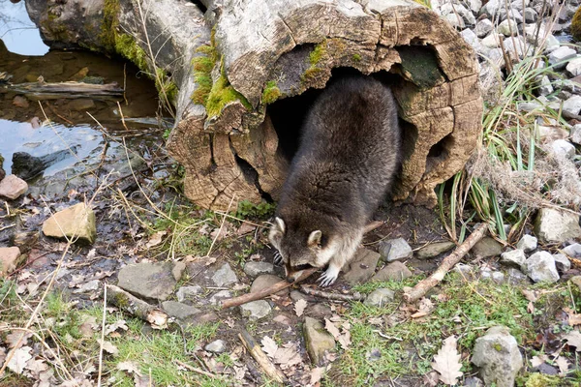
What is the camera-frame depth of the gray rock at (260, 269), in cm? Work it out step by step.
Edge pixels: (244, 271), (272, 265)
Physical size parallel to the image plane ≈ 25.3 cm
Size in the image = √((272 − 244)² + (271 − 265)²) = 29 px
Focal length ≈ 530 px
Distance = focal length × physical size / size in the image = 530 × 25.3 / 29 = 462.4 cm
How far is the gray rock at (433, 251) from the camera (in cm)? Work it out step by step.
Edge pixels: (417, 257), (453, 243)
Physical size parallel to the image plane ≈ 34.6 cm
Size in the image = √((453 − 417)² + (257 − 243)²) = 39 px
Distance = focal length × physical size / size in the image = 530 × 34.6 / 39 = 470.2 cm
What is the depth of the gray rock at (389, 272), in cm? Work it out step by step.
Edge pixels: (371, 280), (407, 267)
Physical size parallel to the image plane ≈ 32.3 cm
Size in the image = √((407 − 371)² + (280 − 267)²) = 38 px
Distance = focal length × physical size / size in the image = 530 × 32.3 / 38 = 450.5 cm
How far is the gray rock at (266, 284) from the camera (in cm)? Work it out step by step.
Edge pixels: (249, 292), (281, 278)
Physical size parallel to the image plane ≈ 29.2 cm
Size in the image = √((281 − 249)² + (292 − 278)²) = 35 px
Distance = focal length × physical size / size in the image = 530 × 29.2 / 35 = 442.2 cm
